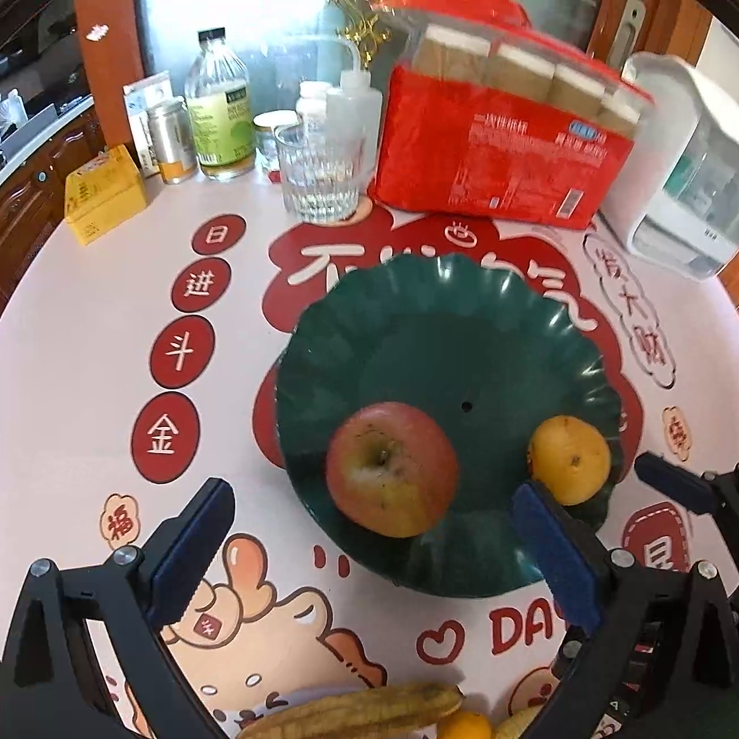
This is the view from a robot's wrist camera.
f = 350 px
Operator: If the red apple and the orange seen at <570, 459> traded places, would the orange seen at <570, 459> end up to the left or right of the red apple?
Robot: Left
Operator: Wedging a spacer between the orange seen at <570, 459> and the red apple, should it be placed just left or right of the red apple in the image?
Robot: Right
